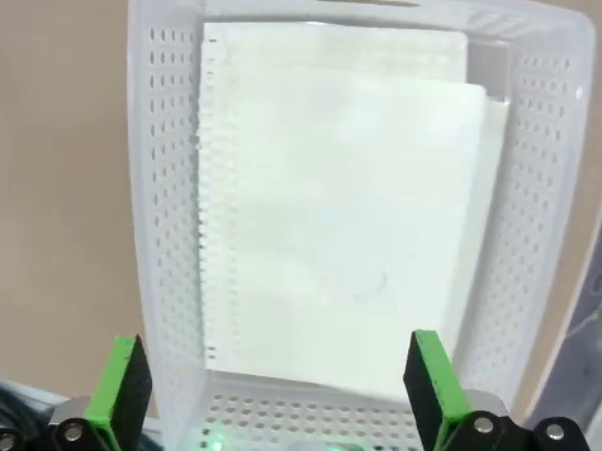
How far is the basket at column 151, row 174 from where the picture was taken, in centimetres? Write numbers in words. Twenty-two centimetres.
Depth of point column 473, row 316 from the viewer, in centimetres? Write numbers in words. Twenty-nine centimetres.
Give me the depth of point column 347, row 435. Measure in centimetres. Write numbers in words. Twenty-nine centimetres.
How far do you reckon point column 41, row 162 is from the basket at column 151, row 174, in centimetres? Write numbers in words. Fourteen centimetres.
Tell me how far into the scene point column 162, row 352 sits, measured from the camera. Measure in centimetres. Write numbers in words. Twenty-five centimetres.
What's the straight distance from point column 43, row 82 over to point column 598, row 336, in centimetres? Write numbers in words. One hundred fifty-one centimetres.
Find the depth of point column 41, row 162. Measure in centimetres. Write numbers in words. Twenty-nine centimetres.
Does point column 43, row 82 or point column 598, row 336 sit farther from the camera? Point column 598, row 336.
